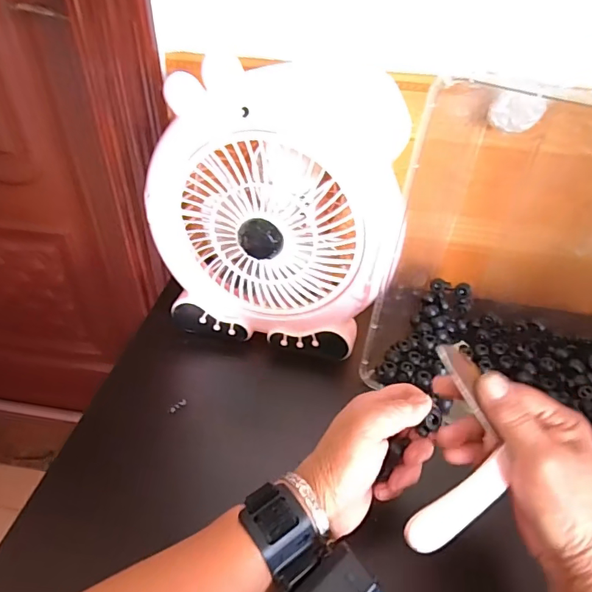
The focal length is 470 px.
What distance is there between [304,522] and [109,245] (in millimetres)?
757

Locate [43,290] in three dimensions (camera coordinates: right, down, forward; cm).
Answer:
(-55.2, -1.1, 103.3)

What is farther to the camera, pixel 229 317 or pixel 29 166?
pixel 29 166

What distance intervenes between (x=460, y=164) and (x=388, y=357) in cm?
21.7

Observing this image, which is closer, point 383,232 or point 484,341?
point 383,232

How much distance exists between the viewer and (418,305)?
1.797 ft

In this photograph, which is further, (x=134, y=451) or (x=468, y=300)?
(x=468, y=300)

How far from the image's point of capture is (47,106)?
2.433 ft

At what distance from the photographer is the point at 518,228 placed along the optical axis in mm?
525

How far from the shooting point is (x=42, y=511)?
39.0 cm

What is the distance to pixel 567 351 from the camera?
49.4 cm

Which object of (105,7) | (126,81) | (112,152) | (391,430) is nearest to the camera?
(391,430)

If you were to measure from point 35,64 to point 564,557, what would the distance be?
852 millimetres

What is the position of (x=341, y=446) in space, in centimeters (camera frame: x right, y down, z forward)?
(3.0, 9.9, 31.1)

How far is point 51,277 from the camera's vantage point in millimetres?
1008

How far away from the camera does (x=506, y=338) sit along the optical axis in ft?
1.757

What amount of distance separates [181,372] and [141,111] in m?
0.291

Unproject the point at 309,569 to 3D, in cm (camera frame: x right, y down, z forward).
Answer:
(0.8, 16.5, 28.4)

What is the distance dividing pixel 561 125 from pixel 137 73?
430mm

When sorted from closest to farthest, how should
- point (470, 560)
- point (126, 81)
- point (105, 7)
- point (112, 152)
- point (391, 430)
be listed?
point (391, 430) → point (470, 560) → point (105, 7) → point (126, 81) → point (112, 152)

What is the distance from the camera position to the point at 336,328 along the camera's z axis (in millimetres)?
488

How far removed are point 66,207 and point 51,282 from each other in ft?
0.754

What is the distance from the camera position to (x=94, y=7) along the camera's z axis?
0.458m
